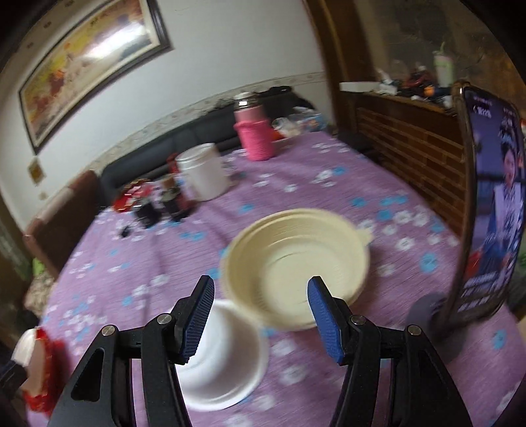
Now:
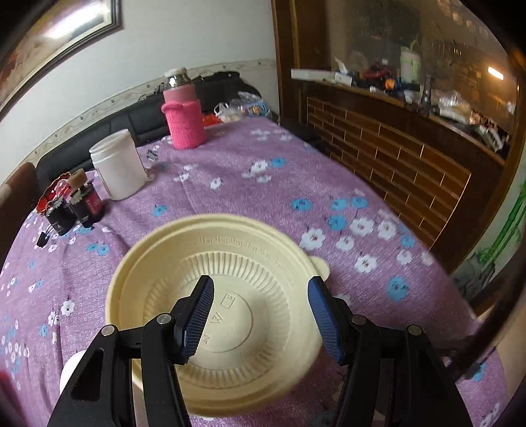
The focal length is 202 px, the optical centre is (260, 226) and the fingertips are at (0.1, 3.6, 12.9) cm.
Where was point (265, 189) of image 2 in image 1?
[331, 191]
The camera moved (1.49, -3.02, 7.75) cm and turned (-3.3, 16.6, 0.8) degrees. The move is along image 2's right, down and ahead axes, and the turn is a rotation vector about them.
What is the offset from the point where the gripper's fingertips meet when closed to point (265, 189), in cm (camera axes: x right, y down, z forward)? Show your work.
Same point in image 1: (331, 191)
Lens distortion: small
Corrected for the turn = (331, 191) rotated by (3.3, -16.6, -0.8) degrees = (270, 181)
Parallax in y = 181 - 189 = -8 px, too small to triangulate
Depth by eye ≈ 26.3 cm
Right of the camera ≈ 0.8 cm
Down from the camera ≈ -4.9 cm
Offset = (right, down, depth) - fingertips = (0.8, -4.9, 26.3) - (0.1, 3.6, 12.9) = (0.7, -8.5, 13.4) cm
Would closing now pinch that exact spot? no
